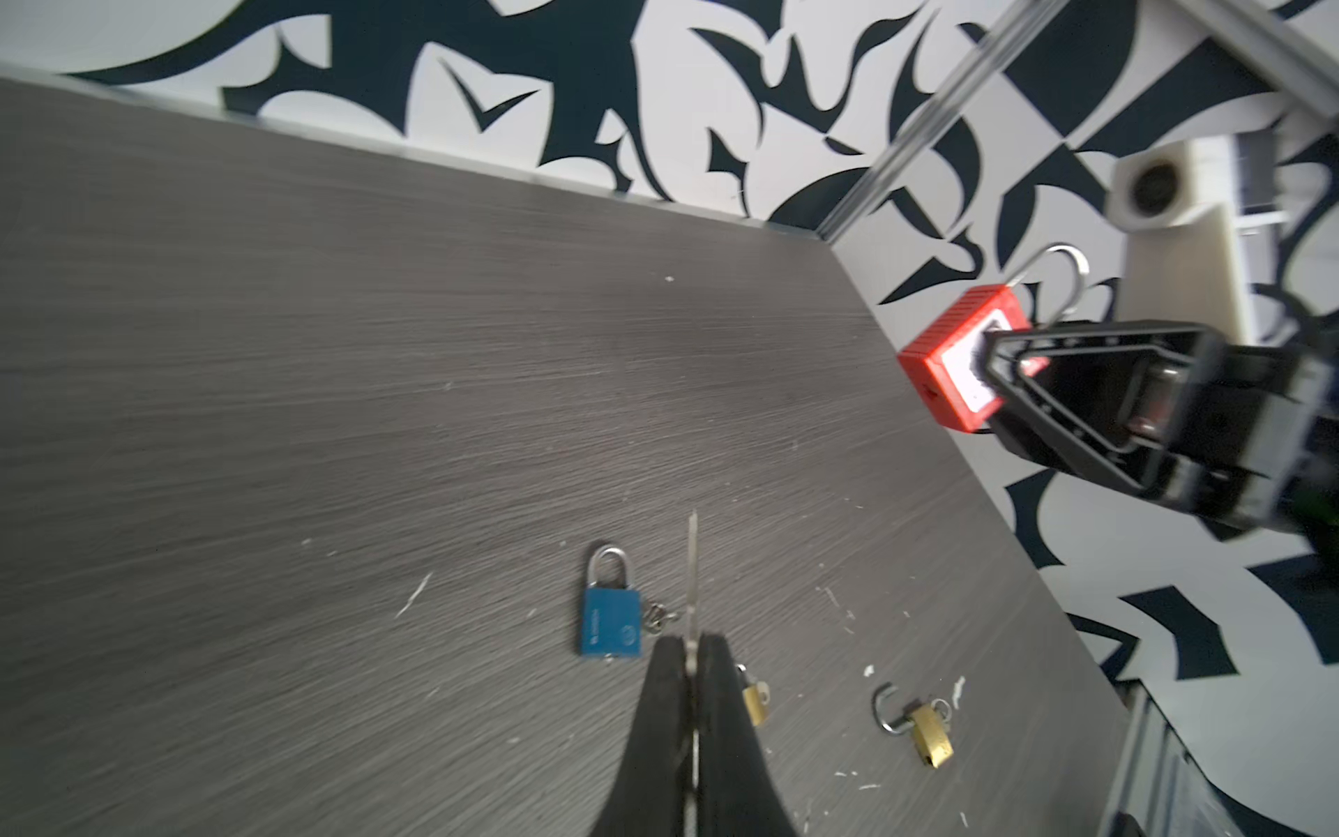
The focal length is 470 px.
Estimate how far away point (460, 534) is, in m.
0.274
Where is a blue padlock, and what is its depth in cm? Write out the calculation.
Position in the image: (611, 620)
Edge pixels: (610, 655), (615, 546)
Span in the image = sqrt((615 - 610)**2 + (655 - 546)**2) = 109 px
True span ~ 6.5 cm
Depth = focal length * true span / span in the image = 470 * 6.5 / 109 = 28.0 cm
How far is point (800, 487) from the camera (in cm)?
44.9
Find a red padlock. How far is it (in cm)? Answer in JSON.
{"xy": [936, 358], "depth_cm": 18.6}
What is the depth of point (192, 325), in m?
0.257
